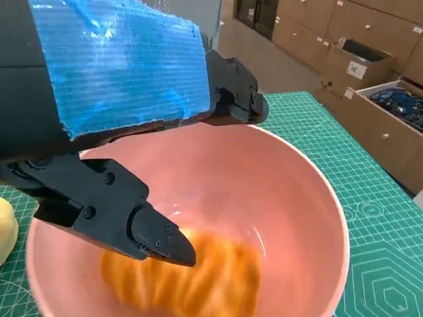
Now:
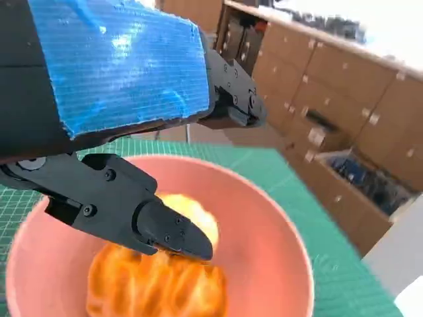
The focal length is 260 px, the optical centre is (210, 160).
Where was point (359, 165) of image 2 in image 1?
[410, 95]
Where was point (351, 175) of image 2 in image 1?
[401, 108]
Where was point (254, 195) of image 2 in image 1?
[281, 146]
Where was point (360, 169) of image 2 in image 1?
[411, 100]
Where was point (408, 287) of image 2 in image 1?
out of view
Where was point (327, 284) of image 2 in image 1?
[372, 230]
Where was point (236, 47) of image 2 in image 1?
out of view
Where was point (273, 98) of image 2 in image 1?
[304, 34]
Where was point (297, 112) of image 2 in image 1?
[332, 45]
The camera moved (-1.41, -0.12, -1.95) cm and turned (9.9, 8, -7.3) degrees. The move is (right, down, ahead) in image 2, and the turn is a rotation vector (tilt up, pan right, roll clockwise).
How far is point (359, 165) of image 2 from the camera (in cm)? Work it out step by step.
Same point in image 1: (410, 95)
Lens distortion: small
Corrected for the turn = (410, 95) rotated by (-9.9, -8, 7.3) degrees = (358, 166)
Disparity in x = 358 - 359 = -1 px, too small to triangulate
Depth by eye ~ 158.0 cm
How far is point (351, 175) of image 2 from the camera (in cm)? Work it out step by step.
Same point in image 1: (401, 108)
Lens distortion: small
Corrected for the turn = (401, 108) rotated by (-9.9, -8, 7.3) degrees = (350, 176)
Disparity in x = 350 - 351 = -1 px, too small to triangulate
Depth by eye ~ 151.1 cm
